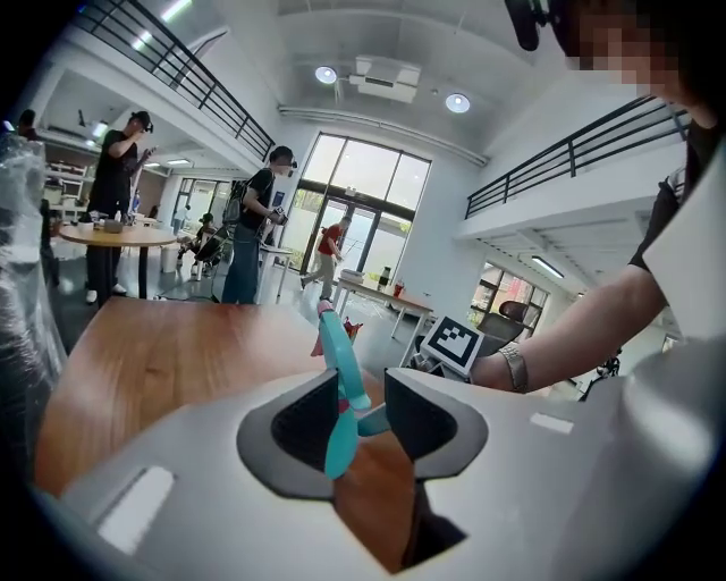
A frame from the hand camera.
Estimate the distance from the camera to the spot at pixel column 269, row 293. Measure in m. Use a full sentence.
From where the picture was taken, the spot at pixel column 269, row 293 is about 2.62 m away.
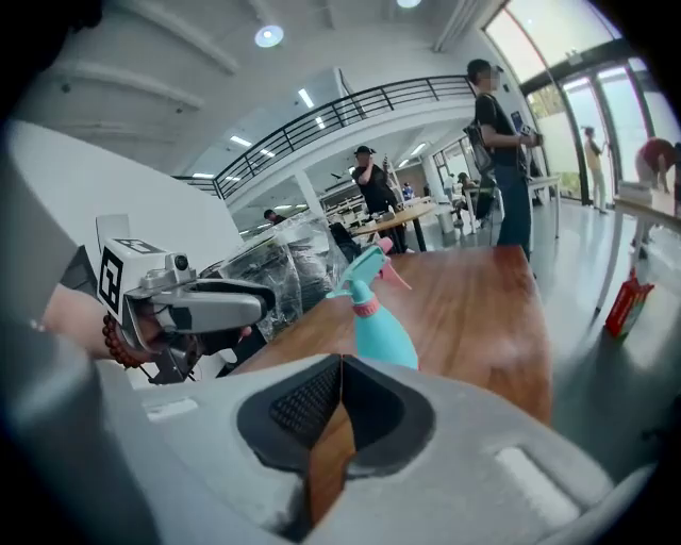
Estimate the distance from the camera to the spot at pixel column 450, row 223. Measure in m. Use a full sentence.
From where the picture was taken, the spot at pixel column 450, row 223 is about 2.62 m away.
